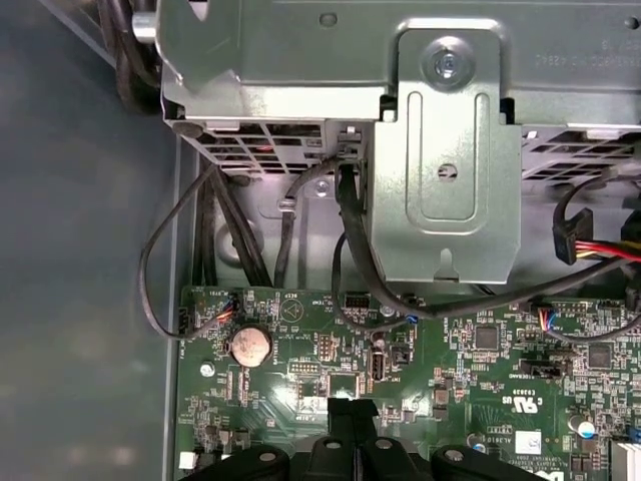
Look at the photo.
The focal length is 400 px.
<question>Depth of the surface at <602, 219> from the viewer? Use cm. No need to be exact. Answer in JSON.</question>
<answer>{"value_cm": 22}</answer>
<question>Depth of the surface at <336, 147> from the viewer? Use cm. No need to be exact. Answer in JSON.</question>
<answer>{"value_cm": 16}</answer>
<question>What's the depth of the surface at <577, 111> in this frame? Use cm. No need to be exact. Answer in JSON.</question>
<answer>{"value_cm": 13}</answer>
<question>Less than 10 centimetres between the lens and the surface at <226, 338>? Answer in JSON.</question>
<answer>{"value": false}</answer>
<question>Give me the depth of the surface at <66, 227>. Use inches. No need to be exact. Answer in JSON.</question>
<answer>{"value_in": 5}</answer>
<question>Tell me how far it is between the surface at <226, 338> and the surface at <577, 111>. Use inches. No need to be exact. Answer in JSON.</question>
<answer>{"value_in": 7}</answer>
